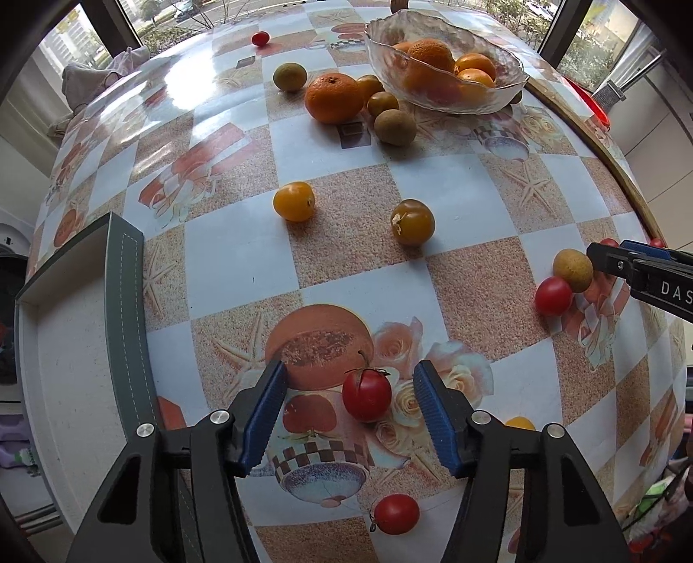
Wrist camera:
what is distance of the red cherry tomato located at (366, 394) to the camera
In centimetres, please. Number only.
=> 10.6
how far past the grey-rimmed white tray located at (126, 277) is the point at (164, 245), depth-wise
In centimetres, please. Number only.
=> 2.4
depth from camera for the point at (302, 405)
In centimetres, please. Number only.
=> 12.1
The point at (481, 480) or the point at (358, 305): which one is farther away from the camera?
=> point at (358, 305)
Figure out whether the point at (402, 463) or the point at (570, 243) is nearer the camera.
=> point at (402, 463)
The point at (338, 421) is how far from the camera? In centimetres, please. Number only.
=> 11.9
